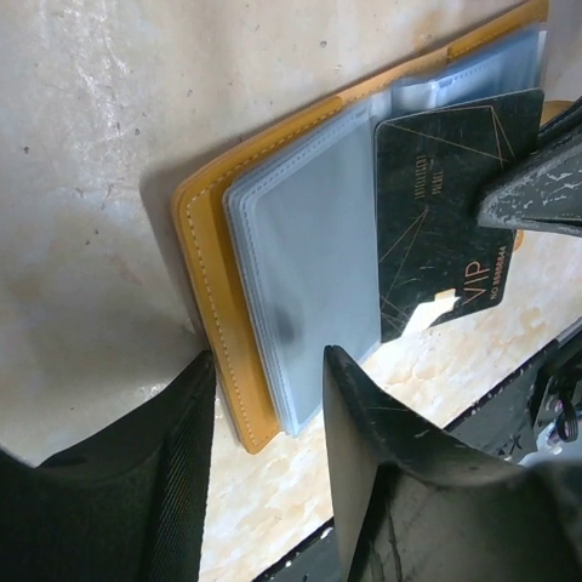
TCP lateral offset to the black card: Right 5.6 centimeters
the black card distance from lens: 17.4 centimeters
